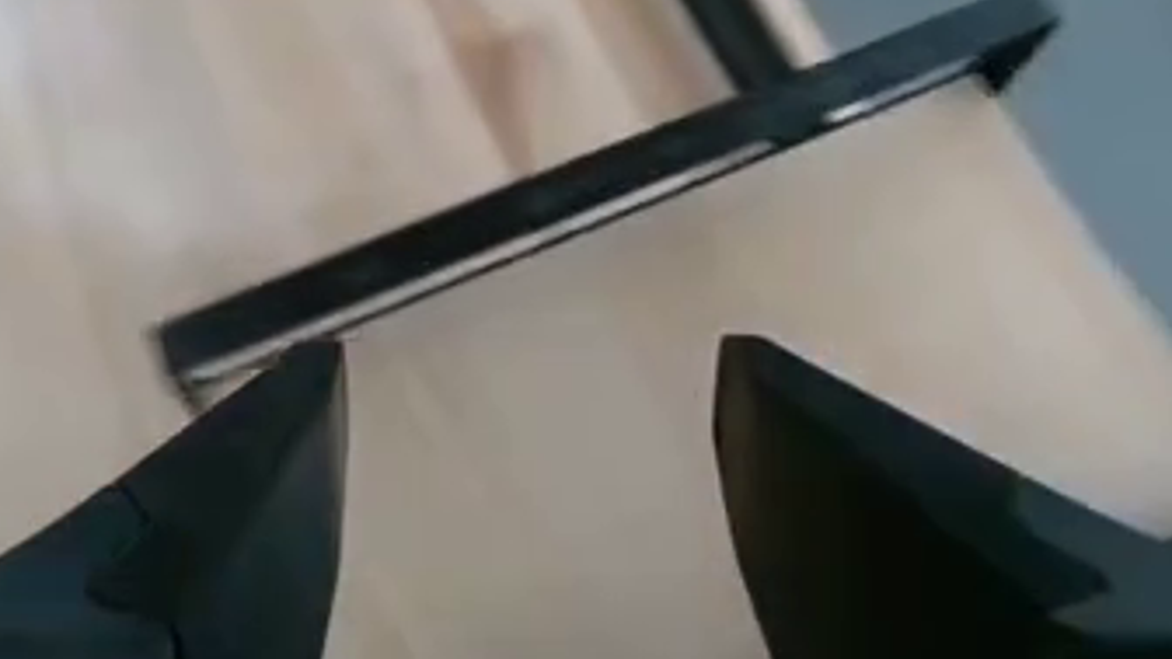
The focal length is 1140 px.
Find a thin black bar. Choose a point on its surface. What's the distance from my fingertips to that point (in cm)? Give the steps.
Where the fingertips would meet: at (550, 383), depth ≈ 10.9 cm
Thin black bar: at (354, 287), depth ≈ 22.9 cm
Ahead = object depth − fingertip depth = 22.9 − 10.9 = 12.0 cm
Right of the fingertips ≈ -2.8 cm
Down from the fingertips ≈ 0.1 cm
Straight-line distance = √(ahead² + right² + down²) = √(12.0² + (-2.8)² + 0.1²) = 12.3 cm
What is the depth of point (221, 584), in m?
0.063
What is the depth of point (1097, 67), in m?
1.448
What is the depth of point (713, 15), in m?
0.447
